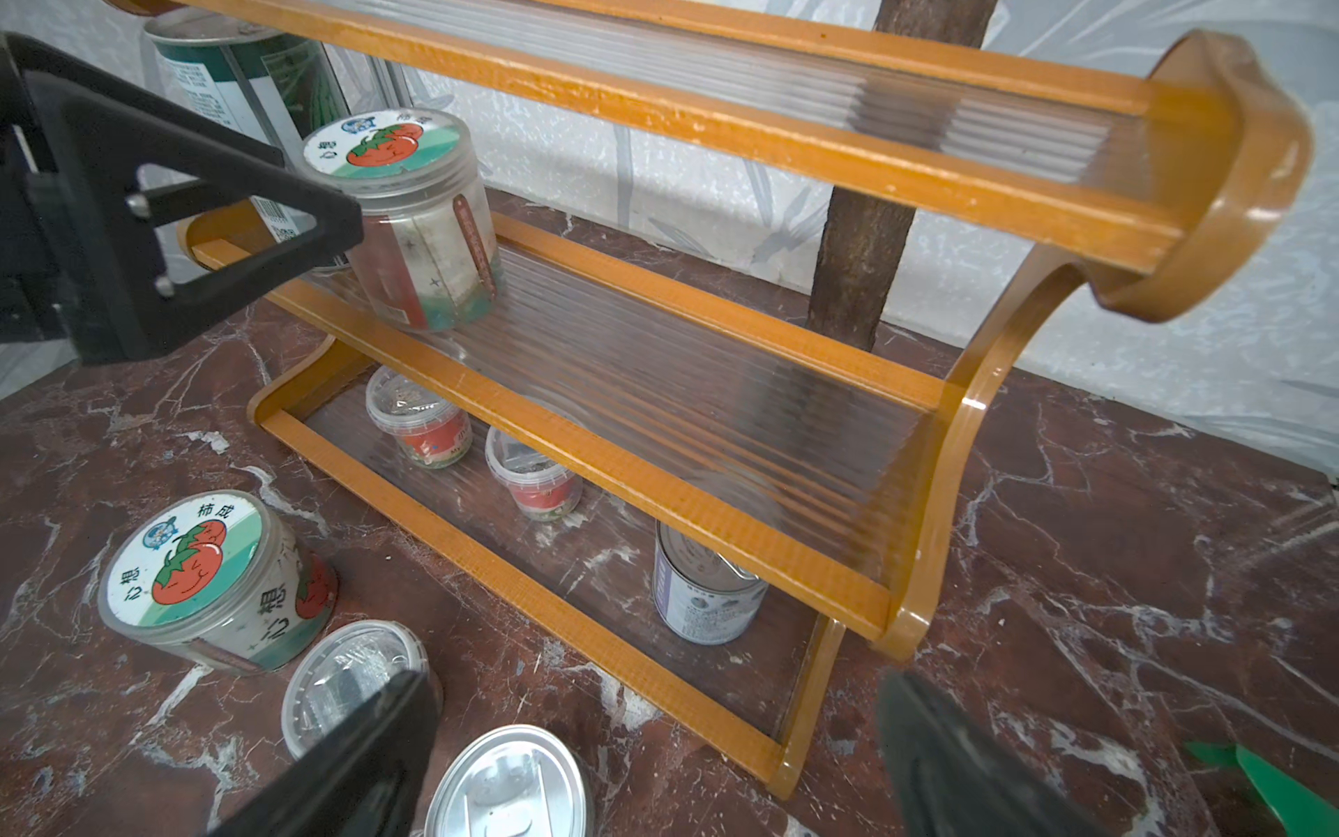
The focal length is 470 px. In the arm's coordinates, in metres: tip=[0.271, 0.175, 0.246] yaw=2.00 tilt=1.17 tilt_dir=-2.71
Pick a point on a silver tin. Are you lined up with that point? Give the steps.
Silver tin: at (513, 786)
Going straight down, the gripper lands at: (656, 798)
Offset right in the picture: about -0.071 m
Offset up in the picture: about -0.001 m
Picture right, in the arm's axes = (cos(yaw), sin(yaw)) = (cos(2.00), sin(2.00)) = (-0.416, 0.909)
Picture up, in the arm's axes = (-sin(yaw), cos(yaw)) = (-0.909, -0.416)
Move = offset right * picture right + offset up * picture up = -0.071 * (-0.416, 0.909) + (-0.001) * (-0.909, -0.416) = (0.030, -0.064) m
Goal = tip + move = (0.271, 0.175) + (0.030, -0.064) = (0.301, 0.111) m
Distance to move = sqrt(0.030^2 + (-0.064)^2) = 0.071 m
Lined up (within 0.02 m)? 0.071 >= 0.02, so no
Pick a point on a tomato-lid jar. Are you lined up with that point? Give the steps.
Tomato-lid jar: at (211, 591)
Going straight down, the gripper lands at: (656, 798)
Offset right in the picture: about -0.247 m
Offset up in the picture: about 0.077 m
Picture right, in the arm's axes = (cos(yaw), sin(yaw)) = (cos(2.00), sin(2.00)) = (-0.416, 0.909)
Picture up, in the arm's axes = (-sin(yaw), cos(yaw)) = (-0.909, -0.416)
Move = offset right * picture right + offset up * picture up = -0.247 * (-0.416, 0.909) + 0.077 * (-0.909, -0.416) = (0.033, -0.257) m
Goal = tip + move = (0.271, 0.175) + (0.033, -0.257) = (0.304, -0.082) m
Distance to move = sqrt(0.033^2 + (-0.257)^2) = 0.259 m
Lined up (within 0.02 m)? 0.259 >= 0.02, so no
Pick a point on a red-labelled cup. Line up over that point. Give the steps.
Red-labelled cup: at (425, 423)
Going straight down, the gripper lands at: (656, 798)
Offset right in the picture: about -0.169 m
Offset up in the picture: about 0.196 m
Picture right, in the arm's axes = (cos(yaw), sin(yaw)) = (cos(2.00), sin(2.00)) = (-0.416, 0.909)
Picture up, in the arm's axes = (-sin(yaw), cos(yaw)) = (-0.909, -0.416)
Move = offset right * picture right + offset up * picture up = -0.169 * (-0.416, 0.909) + 0.196 * (-0.909, -0.416) = (-0.108, -0.235) m
Goal = tip + move = (0.271, 0.175) + (-0.108, -0.235) = (0.163, -0.060) m
Distance to move = sqrt((-0.108)^2 + (-0.235)^2) = 0.259 m
Lined up before moving (within 0.02 m)? 0.259 >= 0.02, so no
